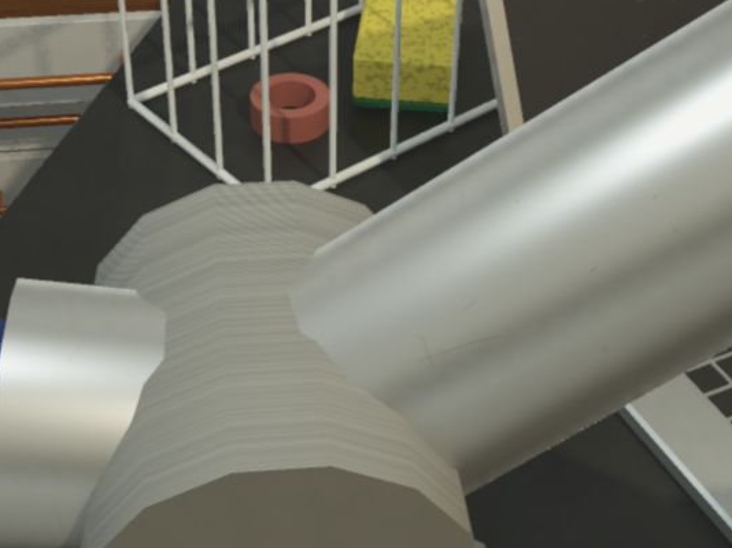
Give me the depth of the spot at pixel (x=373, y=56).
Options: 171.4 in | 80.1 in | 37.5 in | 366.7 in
37.5 in
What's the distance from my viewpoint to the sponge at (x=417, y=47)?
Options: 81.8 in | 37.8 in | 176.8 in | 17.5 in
37.8 in
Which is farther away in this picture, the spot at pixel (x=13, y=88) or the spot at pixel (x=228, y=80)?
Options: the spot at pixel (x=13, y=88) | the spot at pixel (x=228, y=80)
the spot at pixel (x=13, y=88)
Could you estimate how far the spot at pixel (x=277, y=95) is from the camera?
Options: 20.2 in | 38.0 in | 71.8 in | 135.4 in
38.0 in
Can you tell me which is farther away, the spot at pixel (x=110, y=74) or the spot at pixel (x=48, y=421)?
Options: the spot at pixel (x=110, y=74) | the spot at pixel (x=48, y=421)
the spot at pixel (x=110, y=74)
